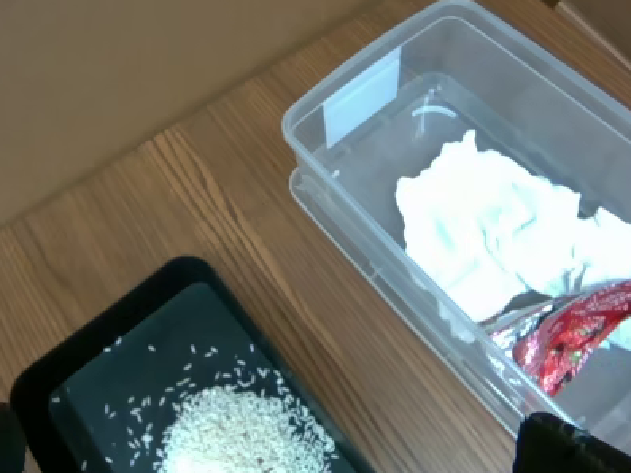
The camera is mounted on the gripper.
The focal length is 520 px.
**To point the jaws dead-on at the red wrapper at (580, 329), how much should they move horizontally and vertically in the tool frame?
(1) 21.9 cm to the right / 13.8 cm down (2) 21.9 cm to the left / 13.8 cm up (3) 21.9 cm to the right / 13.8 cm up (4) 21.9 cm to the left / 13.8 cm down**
1

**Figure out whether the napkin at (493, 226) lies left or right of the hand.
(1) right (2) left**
1

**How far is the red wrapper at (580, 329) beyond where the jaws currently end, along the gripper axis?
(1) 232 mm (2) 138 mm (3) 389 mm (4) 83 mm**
1

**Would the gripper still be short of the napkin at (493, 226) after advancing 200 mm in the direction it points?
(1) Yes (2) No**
1

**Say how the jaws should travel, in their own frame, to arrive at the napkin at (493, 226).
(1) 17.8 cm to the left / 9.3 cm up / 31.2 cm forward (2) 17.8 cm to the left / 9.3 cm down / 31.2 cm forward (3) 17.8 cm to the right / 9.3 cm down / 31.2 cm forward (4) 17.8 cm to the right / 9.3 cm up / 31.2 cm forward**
3

